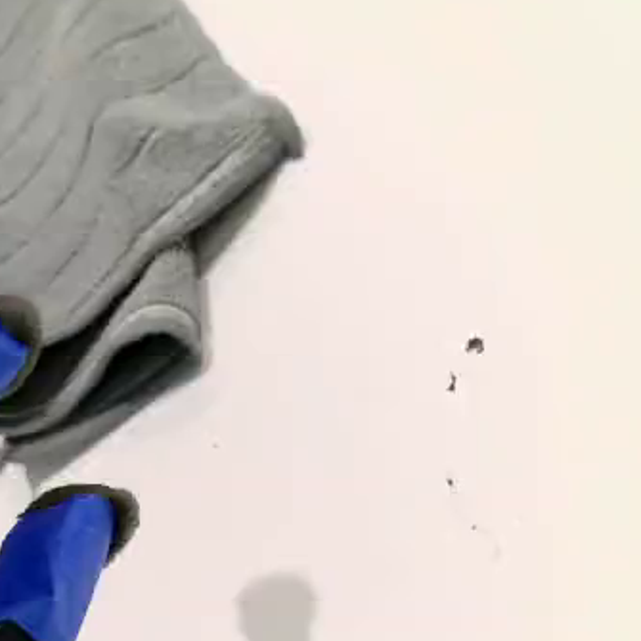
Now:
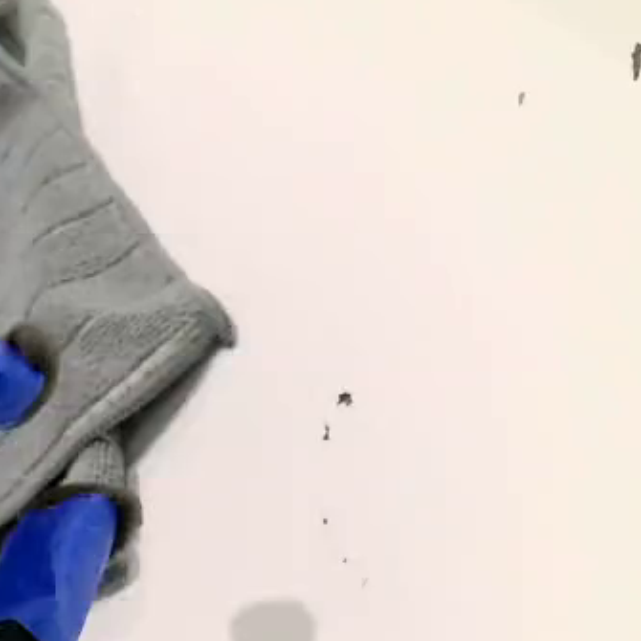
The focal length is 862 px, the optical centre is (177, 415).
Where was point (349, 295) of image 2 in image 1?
[511, 223]
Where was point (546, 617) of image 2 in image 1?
out of view
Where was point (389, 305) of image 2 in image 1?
[560, 236]
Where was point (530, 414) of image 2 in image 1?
out of view
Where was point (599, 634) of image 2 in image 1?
out of view
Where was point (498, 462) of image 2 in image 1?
out of view
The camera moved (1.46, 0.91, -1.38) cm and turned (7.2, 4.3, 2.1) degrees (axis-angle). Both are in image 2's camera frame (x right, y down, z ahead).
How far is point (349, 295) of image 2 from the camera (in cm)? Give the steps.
Same point in image 1: (511, 223)
Lens distortion: small
With the camera's turn undone = (511, 223) rotated by (-7.2, -4.3, -2.1) degrees = (428, 327)
Parallax in x = 428 - 349 = 79 px
Pixels from centre = 428 - 177 = 251 px
Depth = (focal length * move right - pixels from centre * move ahead) / parallax = (862 * 1.46 - 251 * (-1.38)) / 79 = (1258.52 - (-346.38)) / 79 = 1604.9 / 79 = 20.3 cm
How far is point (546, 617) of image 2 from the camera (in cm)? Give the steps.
Same point in image 1: out of view, so can't triangulate
Depth ≈ 15.4 cm
